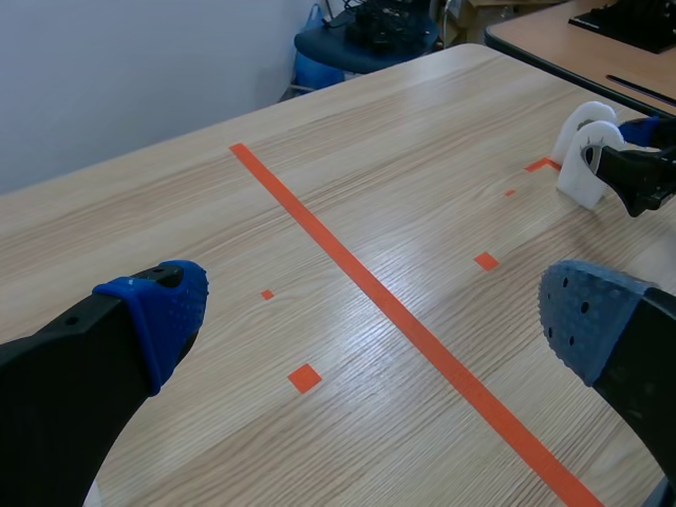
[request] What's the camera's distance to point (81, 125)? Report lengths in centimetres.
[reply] 85.9cm
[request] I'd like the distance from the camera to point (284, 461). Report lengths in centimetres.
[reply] 28.8cm
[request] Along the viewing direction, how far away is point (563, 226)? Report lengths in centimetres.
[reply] 45.0cm
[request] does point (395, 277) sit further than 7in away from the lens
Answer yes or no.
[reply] yes
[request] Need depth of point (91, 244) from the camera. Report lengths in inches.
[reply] 16.5in
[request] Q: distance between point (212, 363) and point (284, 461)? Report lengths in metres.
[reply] 0.098m
